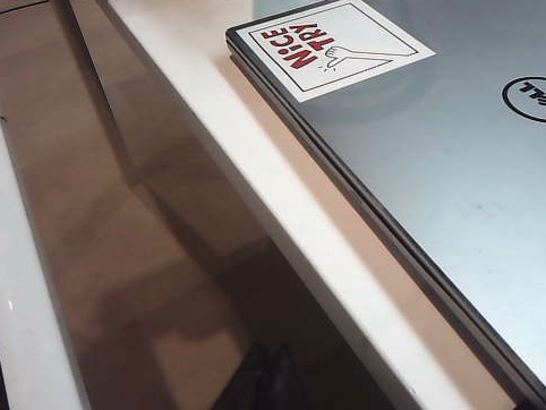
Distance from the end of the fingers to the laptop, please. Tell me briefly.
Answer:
The distance from the fingertips to the laptop is 7.8 inches.
